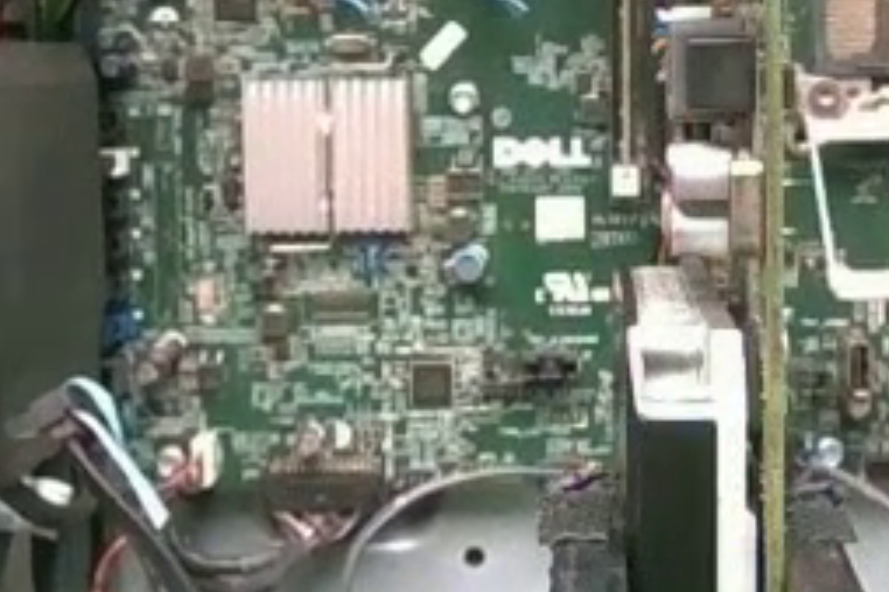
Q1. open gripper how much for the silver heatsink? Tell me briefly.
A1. Something like 4.4 cm.

